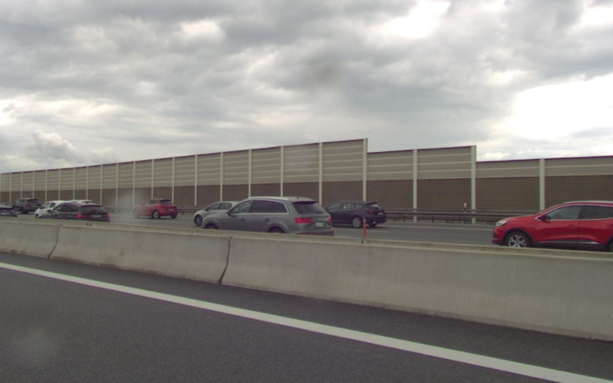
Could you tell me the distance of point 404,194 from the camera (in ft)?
122

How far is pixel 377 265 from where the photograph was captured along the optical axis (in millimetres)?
7254

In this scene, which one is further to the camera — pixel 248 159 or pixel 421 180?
pixel 248 159

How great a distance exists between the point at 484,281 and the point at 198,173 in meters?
47.6

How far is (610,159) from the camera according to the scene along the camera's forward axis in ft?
98.4

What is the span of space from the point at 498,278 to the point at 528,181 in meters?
28.2

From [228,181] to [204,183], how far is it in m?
3.57

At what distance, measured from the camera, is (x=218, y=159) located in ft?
164

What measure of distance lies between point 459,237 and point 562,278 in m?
19.1

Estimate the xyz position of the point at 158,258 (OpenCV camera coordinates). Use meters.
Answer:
(-2.86, 1.26, 10.08)

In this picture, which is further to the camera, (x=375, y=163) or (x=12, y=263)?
(x=375, y=163)

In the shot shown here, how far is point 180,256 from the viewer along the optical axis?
32.0ft

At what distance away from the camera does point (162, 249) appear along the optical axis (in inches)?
396

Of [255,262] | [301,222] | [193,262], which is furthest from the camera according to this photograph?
[301,222]

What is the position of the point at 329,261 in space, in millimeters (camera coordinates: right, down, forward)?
(323, 987, 7726)

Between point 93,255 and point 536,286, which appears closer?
point 536,286

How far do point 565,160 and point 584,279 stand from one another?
28080 millimetres

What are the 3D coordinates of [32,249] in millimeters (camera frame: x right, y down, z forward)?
(-7043, 1454, 13185)

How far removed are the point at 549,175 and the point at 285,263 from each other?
27.7 metres

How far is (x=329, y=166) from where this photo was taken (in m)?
41.4

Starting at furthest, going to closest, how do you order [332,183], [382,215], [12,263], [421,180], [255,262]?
[332,183] → [421,180] → [382,215] → [12,263] → [255,262]

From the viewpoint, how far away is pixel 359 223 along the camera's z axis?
12247 millimetres

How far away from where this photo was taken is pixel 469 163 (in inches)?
1366
